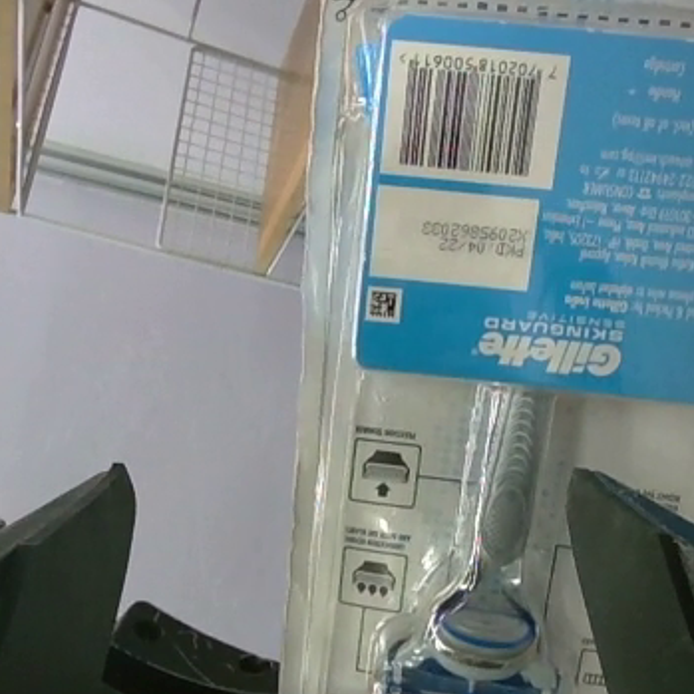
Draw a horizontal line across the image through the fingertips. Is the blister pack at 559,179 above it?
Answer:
Yes
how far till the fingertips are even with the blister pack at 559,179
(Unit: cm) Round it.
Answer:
5 cm
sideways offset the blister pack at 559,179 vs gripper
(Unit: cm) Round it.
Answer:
Right: 4 cm
